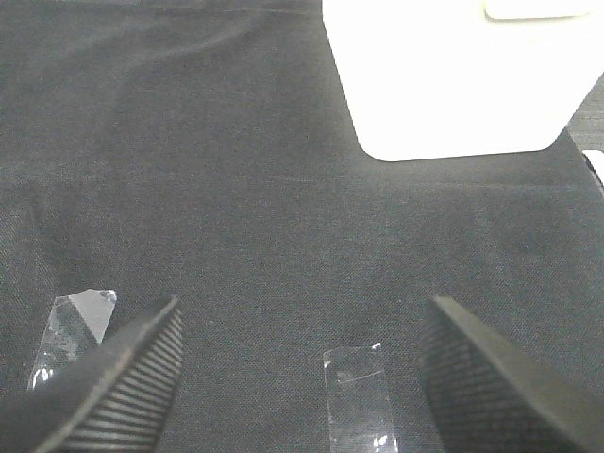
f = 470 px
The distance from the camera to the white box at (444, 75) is 40.1 centimetres.
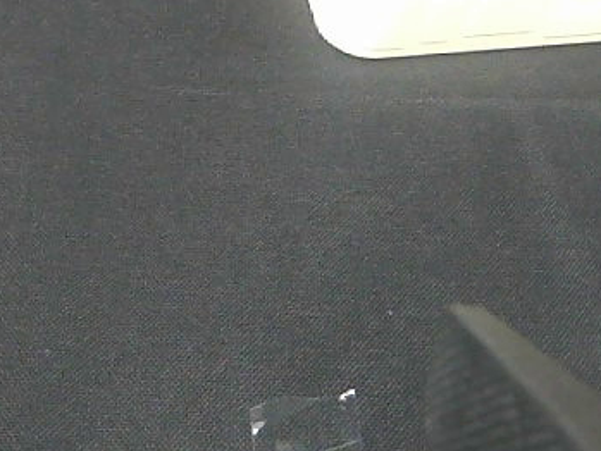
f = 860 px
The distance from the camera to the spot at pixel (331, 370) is 39.6 centimetres.
